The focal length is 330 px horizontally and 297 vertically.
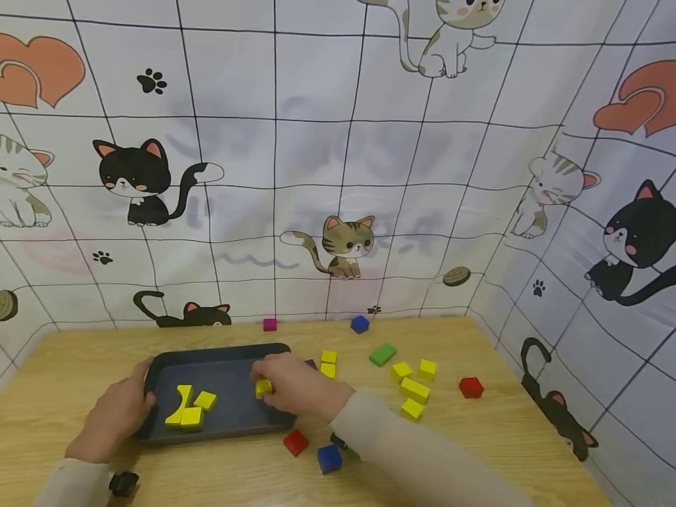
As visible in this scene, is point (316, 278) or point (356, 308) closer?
point (316, 278)

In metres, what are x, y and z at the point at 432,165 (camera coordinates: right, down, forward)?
(0.165, -0.172, 0.603)

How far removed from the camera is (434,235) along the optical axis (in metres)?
0.703

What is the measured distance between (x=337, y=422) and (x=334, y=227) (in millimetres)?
362

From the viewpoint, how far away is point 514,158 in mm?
609

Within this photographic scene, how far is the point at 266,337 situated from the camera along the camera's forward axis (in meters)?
0.734

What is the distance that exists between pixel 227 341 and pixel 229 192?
1.221 feet

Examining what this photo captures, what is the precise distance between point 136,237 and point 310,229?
0.316 m

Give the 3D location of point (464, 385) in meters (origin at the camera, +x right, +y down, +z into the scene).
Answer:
(0.241, 0.281, 0.661)

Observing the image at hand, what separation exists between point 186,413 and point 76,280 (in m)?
0.354

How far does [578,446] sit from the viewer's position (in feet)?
1.874

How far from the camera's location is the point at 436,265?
2.461ft

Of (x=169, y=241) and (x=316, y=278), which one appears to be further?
(x=316, y=278)

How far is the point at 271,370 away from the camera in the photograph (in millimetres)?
496

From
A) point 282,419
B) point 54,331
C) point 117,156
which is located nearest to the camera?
point 117,156

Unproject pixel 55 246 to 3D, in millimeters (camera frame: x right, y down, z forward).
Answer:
(-502, -13, 557)

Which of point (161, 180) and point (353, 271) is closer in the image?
point (161, 180)

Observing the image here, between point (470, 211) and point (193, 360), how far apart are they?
25.64 inches

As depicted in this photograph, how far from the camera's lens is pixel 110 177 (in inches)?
19.54

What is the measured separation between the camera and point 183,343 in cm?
69.9

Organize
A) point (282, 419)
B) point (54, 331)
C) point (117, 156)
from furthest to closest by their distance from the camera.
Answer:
point (54, 331)
point (282, 419)
point (117, 156)

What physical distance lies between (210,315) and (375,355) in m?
0.375

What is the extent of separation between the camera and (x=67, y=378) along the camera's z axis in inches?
23.18
